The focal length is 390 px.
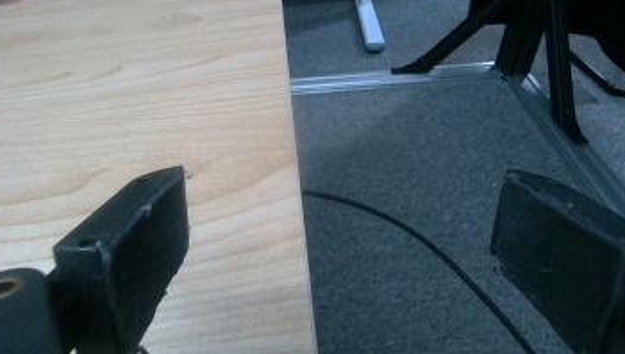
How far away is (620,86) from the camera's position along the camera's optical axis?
51.12 inches

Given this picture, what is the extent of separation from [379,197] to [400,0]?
1.330 m

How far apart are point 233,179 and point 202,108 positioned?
0.062 meters

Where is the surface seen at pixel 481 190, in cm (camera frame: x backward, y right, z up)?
(-101.3, 43.4, -3.4)

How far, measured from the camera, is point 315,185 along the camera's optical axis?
104.7cm

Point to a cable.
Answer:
[427,242]

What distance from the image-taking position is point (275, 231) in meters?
0.153

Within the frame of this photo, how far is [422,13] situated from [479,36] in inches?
13.49

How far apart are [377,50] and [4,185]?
154.9 cm

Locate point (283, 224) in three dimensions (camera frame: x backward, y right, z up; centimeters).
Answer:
(-15.6, -1.2, -1.9)

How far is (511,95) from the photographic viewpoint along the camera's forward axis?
4.242 ft

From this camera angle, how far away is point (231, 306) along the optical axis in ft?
0.434

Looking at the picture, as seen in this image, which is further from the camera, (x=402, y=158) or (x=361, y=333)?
(x=402, y=158)

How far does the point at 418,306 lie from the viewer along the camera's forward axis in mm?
800

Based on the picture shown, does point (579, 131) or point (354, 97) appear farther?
point (354, 97)

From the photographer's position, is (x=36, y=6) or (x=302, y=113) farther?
(x=302, y=113)

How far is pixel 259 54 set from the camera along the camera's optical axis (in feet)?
0.836

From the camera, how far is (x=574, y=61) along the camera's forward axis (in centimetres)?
139.1
